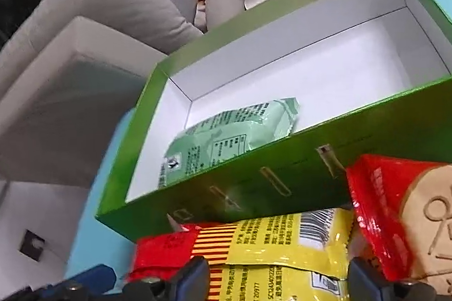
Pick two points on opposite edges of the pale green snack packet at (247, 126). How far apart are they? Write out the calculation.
Actual span ≈ 12.2 cm
Edges: (162, 162), (298, 105)
Apparent span = √((298 − 162)² + (162 − 105)²) = 147 px
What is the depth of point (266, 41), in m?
0.350
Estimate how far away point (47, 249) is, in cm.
102.7
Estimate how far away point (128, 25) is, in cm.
50.3
